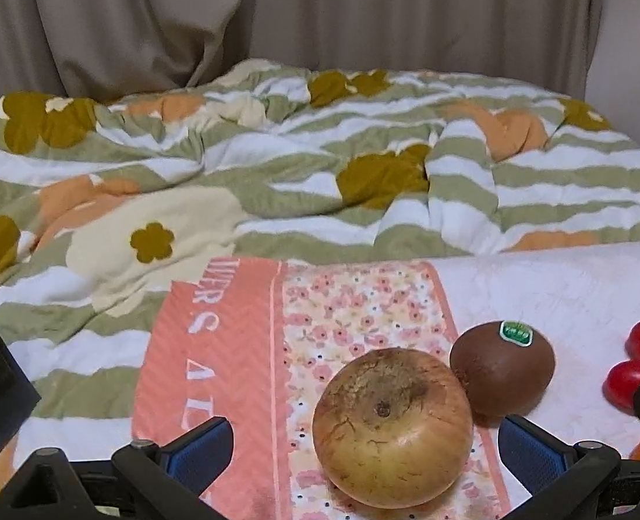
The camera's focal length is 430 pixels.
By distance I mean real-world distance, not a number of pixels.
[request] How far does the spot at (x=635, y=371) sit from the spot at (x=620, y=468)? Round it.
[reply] The distance is about 17 cm.
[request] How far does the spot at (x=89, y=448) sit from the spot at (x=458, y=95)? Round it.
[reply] The distance is about 100 cm.
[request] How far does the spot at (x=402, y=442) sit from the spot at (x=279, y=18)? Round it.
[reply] The distance is about 129 cm.
